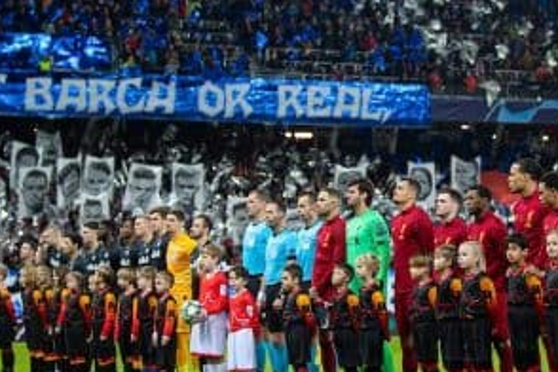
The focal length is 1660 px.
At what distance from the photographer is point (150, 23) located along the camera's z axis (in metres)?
41.8

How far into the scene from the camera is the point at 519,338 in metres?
14.8

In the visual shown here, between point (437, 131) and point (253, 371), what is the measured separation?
1055 inches

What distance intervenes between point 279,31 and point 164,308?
24.1 m

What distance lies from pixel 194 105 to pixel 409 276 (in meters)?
23.1

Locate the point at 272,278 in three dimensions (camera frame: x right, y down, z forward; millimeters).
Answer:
(-74, 1046, 18958)

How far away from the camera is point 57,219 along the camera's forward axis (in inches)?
1453

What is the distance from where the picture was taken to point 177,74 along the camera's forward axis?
39.6m

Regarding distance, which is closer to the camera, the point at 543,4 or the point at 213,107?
the point at 213,107

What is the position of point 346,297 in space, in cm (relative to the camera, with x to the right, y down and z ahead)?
(68, 113, 1690)

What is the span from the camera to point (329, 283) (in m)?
17.3

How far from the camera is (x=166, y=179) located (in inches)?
1564

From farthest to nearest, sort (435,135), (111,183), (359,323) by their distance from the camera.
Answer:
1. (435,135)
2. (111,183)
3. (359,323)

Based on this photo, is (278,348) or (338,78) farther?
(338,78)

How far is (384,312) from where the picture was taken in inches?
657

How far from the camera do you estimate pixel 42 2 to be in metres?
41.0

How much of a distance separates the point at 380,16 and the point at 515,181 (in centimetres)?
2982

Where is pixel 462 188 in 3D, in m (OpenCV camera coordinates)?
(4.57, 0.07, 41.37)

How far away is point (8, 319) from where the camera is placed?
76.6ft

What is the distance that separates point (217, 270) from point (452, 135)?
2635cm

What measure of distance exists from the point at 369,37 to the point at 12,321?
22.2 meters

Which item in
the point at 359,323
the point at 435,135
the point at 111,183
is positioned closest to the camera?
the point at 359,323
